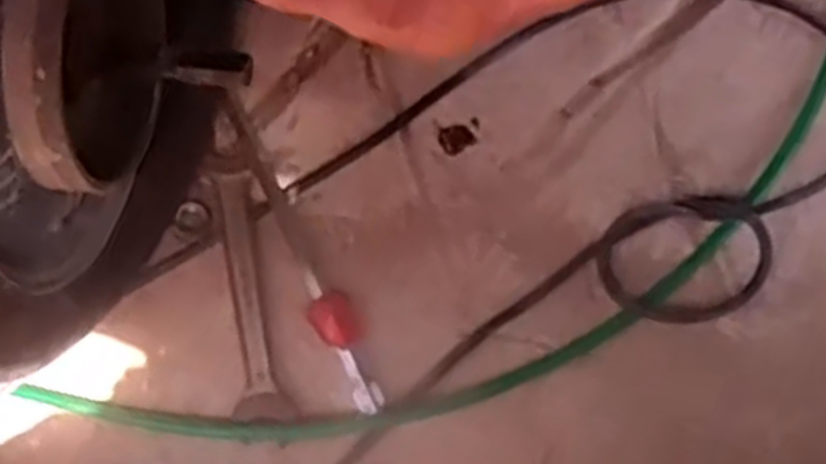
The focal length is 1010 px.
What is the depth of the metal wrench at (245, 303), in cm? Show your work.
Edge pixels: (237, 158), (266, 419)
Real size parallel to the image plane ~ 15.4 cm
Size in pixels = sqrt((266 - 237)**2 + (419 - 158)**2) = 263 px
Distance = focal length * real size / size in pixels = 1010 * 15.4 / 263 = 59.1 cm
